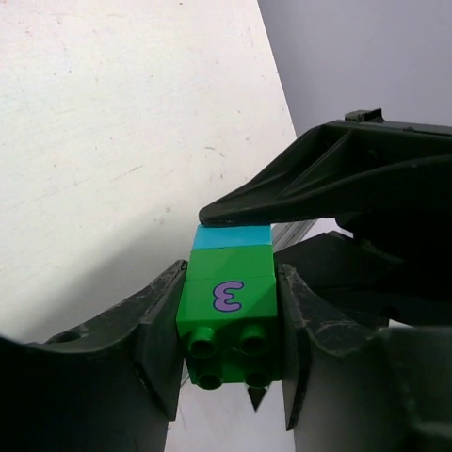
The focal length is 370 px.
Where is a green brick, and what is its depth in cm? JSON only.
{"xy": [238, 263], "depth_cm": 13.5}
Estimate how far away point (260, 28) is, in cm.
55.3
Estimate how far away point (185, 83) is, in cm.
40.7
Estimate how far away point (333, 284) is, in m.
0.164
